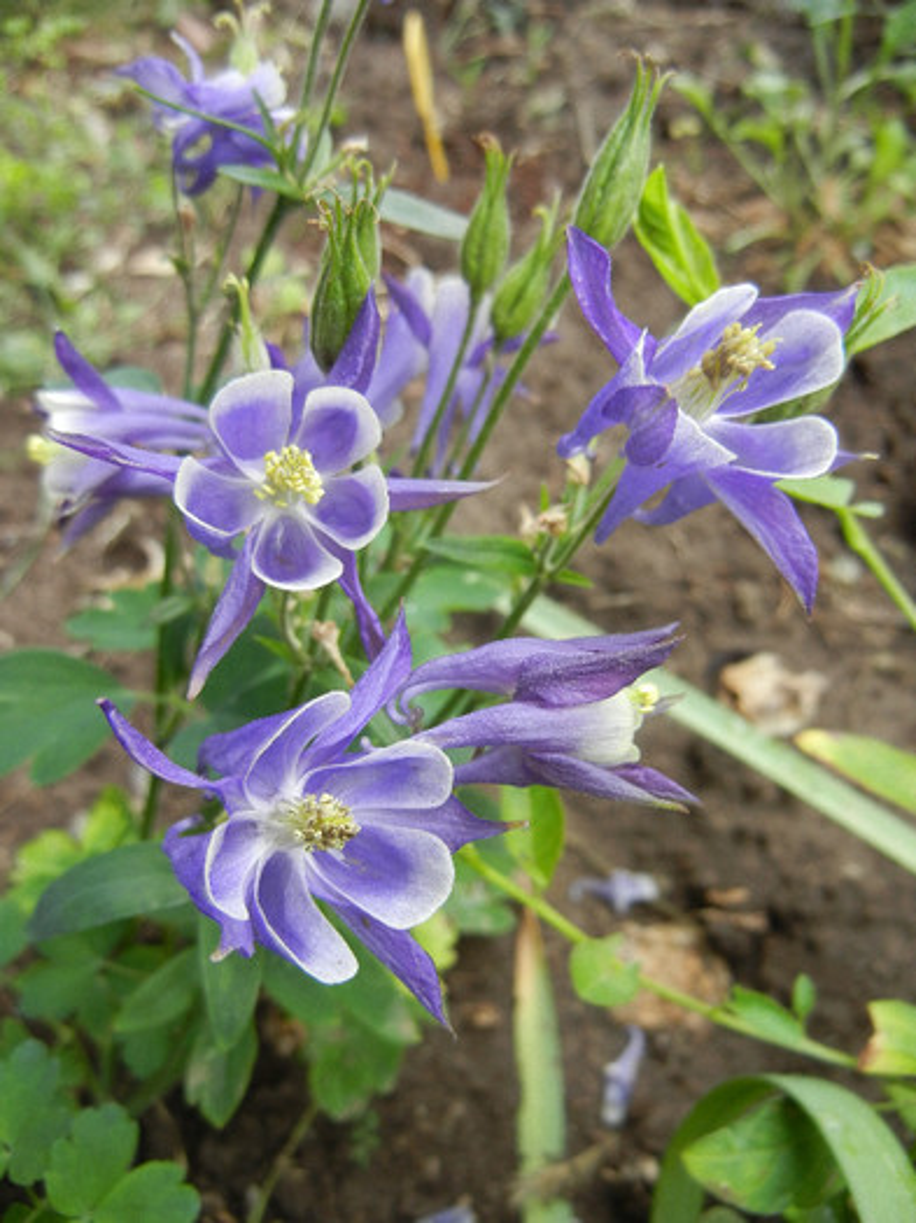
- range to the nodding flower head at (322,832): 0.251 m
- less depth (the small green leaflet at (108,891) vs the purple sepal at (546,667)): The purple sepal
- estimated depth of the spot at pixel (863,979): 0.424 m
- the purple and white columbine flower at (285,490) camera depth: 0.271 m
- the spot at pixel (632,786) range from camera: 0.245 m
